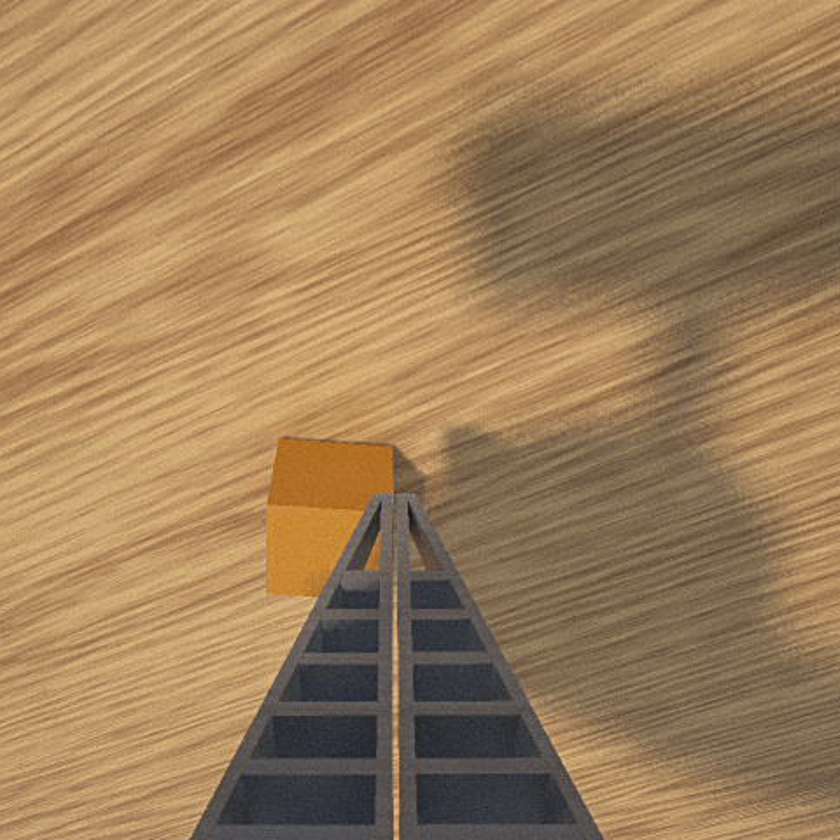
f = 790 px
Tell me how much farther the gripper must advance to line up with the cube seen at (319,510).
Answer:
2cm.
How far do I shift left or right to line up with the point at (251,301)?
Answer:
Left: 3cm.
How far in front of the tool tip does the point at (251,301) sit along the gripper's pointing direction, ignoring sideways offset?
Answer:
4cm.
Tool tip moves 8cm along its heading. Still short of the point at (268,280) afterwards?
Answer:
No.
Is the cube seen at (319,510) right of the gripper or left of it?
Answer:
Left.
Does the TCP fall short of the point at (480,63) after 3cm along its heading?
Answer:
Yes.
